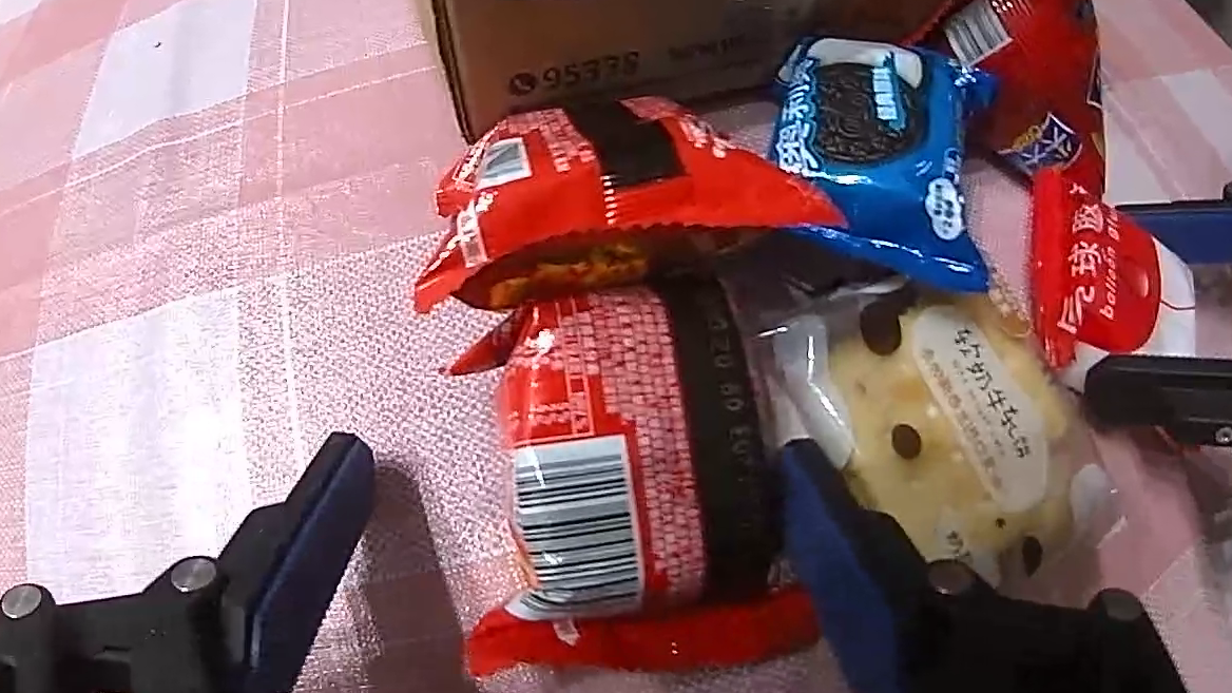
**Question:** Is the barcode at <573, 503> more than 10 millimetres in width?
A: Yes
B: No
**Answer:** A

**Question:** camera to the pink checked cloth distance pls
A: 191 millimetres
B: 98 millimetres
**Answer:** A

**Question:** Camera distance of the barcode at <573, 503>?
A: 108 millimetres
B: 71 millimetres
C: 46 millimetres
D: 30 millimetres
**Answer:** A

